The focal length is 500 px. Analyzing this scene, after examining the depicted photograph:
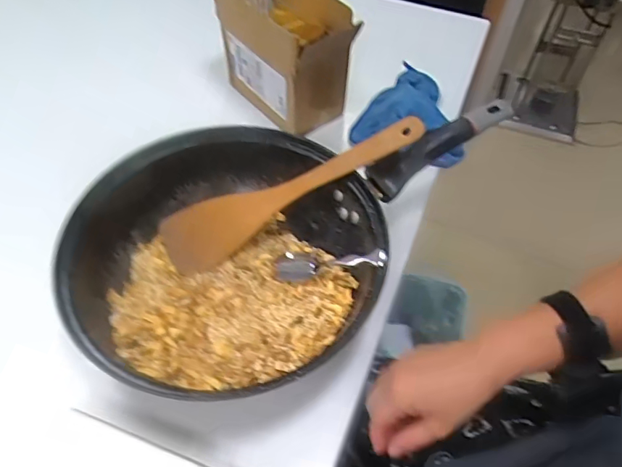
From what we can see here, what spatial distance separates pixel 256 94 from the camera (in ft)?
2.40

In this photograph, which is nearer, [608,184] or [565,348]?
[565,348]

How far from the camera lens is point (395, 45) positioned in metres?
1.06

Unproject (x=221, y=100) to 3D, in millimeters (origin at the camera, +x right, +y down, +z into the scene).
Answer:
(-145, -215, 805)

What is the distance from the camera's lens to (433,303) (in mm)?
1154

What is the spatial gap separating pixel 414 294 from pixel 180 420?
768mm

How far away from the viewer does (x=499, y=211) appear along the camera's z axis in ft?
6.12

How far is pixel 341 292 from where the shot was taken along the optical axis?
20.68 inches

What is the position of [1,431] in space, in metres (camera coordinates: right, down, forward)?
(-0.284, 0.182, 0.458)

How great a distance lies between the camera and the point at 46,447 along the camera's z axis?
0.45m

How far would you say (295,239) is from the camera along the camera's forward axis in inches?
23.96

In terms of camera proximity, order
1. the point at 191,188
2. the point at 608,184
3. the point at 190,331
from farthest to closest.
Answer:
the point at 608,184 > the point at 191,188 > the point at 190,331

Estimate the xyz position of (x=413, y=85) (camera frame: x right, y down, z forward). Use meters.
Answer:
(0.158, -0.228, 0.768)

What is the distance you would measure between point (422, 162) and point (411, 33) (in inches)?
22.20

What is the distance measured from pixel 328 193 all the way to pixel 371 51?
2.045 ft

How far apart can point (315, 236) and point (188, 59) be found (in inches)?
16.18

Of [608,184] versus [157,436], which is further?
[608,184]

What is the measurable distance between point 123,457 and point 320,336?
211 millimetres

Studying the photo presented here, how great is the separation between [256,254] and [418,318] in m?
0.66

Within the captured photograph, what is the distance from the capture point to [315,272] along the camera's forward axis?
54.7 cm

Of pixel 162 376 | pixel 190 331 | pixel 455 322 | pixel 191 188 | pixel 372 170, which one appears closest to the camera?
pixel 162 376

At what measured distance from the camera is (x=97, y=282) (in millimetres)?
520
